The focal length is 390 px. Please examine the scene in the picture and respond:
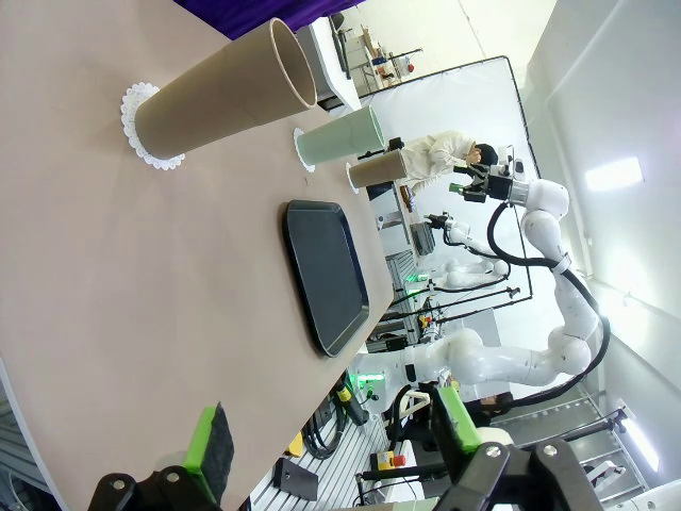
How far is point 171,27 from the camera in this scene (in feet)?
1.257

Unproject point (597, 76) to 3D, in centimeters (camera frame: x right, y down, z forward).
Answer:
(237.3, -168.6, 260.0)

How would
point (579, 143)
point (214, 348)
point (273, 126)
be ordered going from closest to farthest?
1. point (214, 348)
2. point (273, 126)
3. point (579, 143)

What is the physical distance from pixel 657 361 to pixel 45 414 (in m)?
3.839

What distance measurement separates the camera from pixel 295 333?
53.5 centimetres

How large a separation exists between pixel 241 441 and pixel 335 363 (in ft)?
1.043

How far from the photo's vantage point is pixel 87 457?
0.190m

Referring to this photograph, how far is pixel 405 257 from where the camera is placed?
2801mm

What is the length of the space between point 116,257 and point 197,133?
127 mm

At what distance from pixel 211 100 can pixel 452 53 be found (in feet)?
14.008

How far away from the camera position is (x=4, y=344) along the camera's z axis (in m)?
0.158

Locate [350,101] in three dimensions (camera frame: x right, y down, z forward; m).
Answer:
(0.070, -0.675, 1.516)

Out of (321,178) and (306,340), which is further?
(321,178)

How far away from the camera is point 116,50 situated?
0.288 metres

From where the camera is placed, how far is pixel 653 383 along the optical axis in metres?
2.489

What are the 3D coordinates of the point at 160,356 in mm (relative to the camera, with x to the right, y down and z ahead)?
(-140, 75, 285)

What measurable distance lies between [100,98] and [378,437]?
1.224 m

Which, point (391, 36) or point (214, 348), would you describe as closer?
point (214, 348)

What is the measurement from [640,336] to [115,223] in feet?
12.953

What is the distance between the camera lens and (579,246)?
3.840m

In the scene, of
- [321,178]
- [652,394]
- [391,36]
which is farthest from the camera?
[391,36]

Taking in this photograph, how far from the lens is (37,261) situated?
194mm
